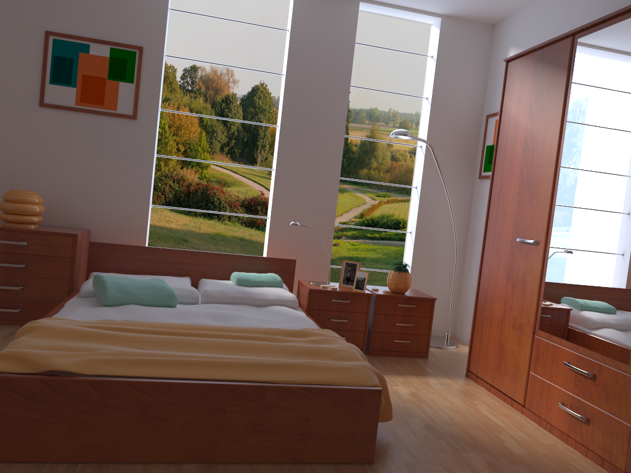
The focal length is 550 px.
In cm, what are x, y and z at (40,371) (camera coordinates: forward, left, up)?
(186, 94, -46)

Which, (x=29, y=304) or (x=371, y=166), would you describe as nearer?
(x=29, y=304)

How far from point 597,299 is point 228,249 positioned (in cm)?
440

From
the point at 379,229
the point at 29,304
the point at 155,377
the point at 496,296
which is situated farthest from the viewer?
the point at 379,229

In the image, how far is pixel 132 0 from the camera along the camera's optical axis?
385cm

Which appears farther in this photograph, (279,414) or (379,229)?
(379,229)

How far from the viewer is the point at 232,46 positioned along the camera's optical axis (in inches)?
238

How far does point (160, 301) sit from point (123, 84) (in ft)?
5.70

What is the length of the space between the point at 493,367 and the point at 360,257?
10.6 feet

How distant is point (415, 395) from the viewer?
118 inches

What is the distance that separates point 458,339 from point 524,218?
1.78m

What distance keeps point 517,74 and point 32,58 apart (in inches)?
125

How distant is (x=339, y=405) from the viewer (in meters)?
2.06

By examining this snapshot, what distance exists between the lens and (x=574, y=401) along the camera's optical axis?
99.0 inches

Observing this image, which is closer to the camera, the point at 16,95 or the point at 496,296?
the point at 496,296

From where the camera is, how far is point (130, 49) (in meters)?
3.87

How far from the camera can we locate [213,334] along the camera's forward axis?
246cm

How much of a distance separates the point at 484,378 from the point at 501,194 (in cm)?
110

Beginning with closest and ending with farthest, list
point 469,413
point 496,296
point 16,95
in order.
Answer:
point 469,413
point 496,296
point 16,95

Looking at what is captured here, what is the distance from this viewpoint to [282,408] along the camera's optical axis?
201 centimetres

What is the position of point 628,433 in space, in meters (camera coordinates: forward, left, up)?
(2.20, -1.26, -0.80)

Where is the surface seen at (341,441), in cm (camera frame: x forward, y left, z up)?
(207, -10, -78)

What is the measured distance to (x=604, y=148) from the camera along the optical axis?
246 centimetres
